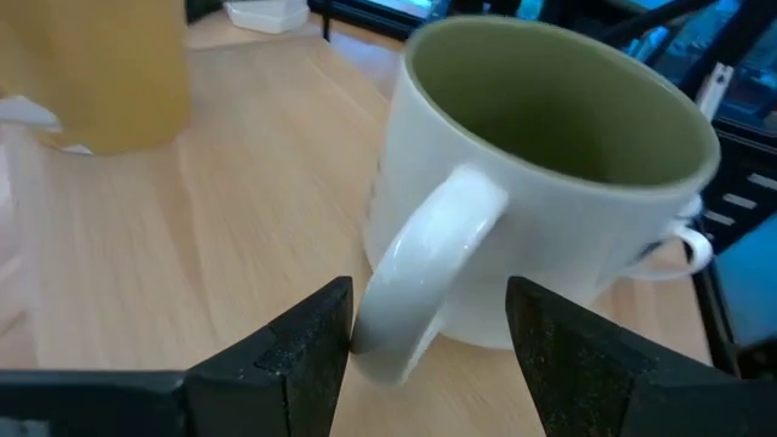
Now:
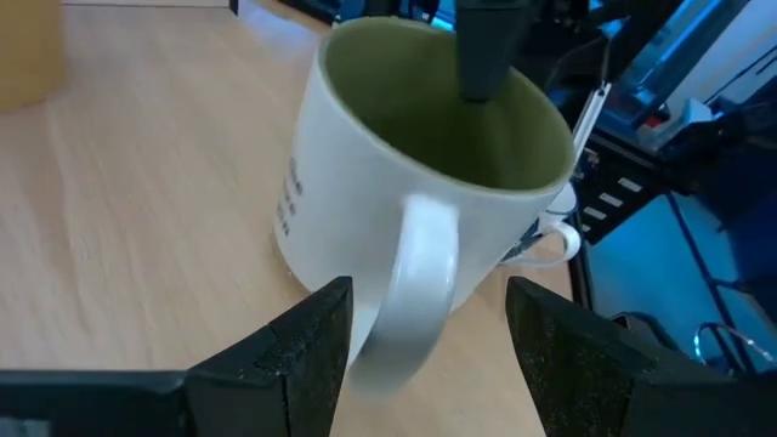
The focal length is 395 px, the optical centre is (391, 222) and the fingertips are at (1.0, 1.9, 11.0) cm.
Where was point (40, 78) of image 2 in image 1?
[172, 118]
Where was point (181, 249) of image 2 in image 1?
[290, 263]
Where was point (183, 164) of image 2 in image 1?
[288, 183]
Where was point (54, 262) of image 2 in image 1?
[188, 278]
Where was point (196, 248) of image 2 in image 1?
[303, 261]
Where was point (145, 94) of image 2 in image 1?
[254, 123]
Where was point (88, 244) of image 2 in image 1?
[213, 261]
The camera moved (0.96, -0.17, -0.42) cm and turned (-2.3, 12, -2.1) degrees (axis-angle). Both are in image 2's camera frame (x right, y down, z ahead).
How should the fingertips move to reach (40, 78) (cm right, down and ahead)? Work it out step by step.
In image 1: (172, 118)
Lens distortion: small, but the parallax is too slight for a reliable depth
Estimated depth ~ 17.7 cm
Right of the camera ~ -16.0 cm
Down from the camera ~ -6.6 cm
From the fingertips = (right, down, depth) - fingertips = (-16.0, -6.6, 17.7) - (1.0, 1.9, 11.0) = (-17.0, -8.5, 6.7) cm
Between the fingers? no
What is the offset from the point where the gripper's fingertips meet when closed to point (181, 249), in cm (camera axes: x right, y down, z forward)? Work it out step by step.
In image 1: (290, 263)
Lens distortion: small, but the parallax is too slight for a reliable depth
Estimated depth ~ 17.6 cm
Right of the camera = (x - centre x) * depth / focal length = (181 - 391) * 17.6 / 395 = -9.4 cm
Down from the camera = (y - centre y) * depth / focal length = (249 - 222) * 17.6 / 395 = 1.2 cm
From the fingertips = (right, down, depth) - fingertips = (-9.4, 1.2, 17.6) - (1.0, 1.9, 11.0) = (-10.4, -0.7, 6.6) cm
Between the fingers? no
